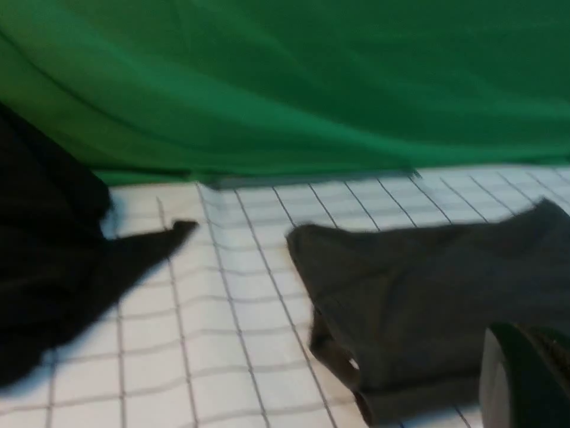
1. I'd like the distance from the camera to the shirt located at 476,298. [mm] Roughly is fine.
442
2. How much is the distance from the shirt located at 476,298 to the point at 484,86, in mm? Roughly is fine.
331
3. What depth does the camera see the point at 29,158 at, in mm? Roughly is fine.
447
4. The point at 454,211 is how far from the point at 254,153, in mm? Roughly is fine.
246
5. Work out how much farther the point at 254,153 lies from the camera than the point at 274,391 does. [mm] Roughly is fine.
247
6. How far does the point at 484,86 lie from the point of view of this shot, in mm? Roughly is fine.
661
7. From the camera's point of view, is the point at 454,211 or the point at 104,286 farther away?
point at 454,211
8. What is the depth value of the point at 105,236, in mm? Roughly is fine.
530
